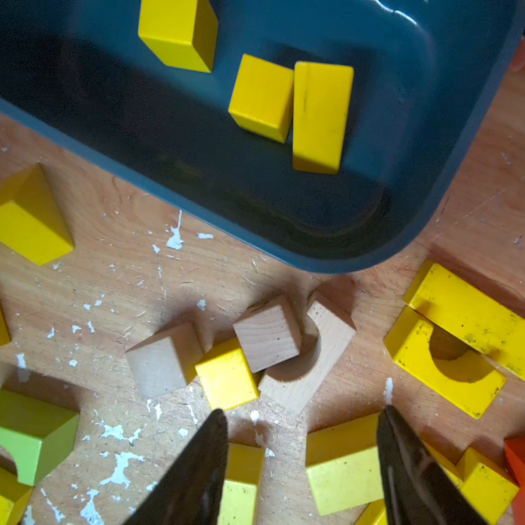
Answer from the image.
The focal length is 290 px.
(1) Is 50 mm forward too far, in the sense that the gripper's fingertips would go past the small yellow block at 441,296?
a) No
b) Yes
Solution: a) No
(2) To reach the yellow cube at 263,92, which way would the small yellow block at 441,296 need to slide across the image, right or left?
a) left
b) right
Solution: a) left
(3) To head to the small yellow block at 441,296, should the yellow cube at 263,92 move down or up in the image?
a) up
b) down
Solution: b) down
